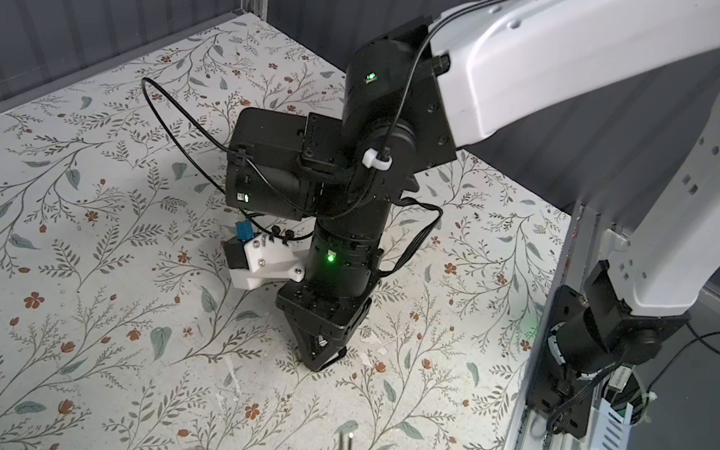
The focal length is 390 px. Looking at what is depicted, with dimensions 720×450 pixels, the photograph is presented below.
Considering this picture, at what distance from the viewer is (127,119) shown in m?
0.538

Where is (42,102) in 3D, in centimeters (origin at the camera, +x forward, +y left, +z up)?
(51.2, 42.3, 15.1)

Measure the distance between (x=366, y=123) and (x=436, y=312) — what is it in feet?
0.990

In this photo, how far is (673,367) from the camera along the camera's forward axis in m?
0.548

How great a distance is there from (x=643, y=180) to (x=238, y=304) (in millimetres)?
643

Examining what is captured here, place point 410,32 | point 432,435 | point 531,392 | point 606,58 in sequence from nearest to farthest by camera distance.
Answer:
1. point 606,58
2. point 410,32
3. point 432,435
4. point 531,392

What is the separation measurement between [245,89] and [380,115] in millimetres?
473

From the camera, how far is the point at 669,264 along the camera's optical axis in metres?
0.344

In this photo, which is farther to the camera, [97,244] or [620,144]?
[620,144]

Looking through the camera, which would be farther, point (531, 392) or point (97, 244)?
point (531, 392)

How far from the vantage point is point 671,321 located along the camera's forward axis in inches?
15.11

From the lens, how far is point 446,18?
257 mm

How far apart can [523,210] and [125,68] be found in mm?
662

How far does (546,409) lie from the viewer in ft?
1.460

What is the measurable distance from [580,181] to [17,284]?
31.51 inches

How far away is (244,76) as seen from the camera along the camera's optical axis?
670 mm

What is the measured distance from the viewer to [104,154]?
19.31 inches

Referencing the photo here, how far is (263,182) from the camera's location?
0.910 ft

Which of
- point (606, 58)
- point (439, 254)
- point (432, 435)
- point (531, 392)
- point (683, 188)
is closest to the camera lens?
point (606, 58)

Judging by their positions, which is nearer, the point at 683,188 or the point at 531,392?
the point at 683,188

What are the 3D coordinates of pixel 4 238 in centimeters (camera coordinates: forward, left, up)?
(38.7, 37.2, -1.4)

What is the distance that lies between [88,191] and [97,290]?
0.131 m

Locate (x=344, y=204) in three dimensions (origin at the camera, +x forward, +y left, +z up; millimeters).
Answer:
(284, 12, 13)
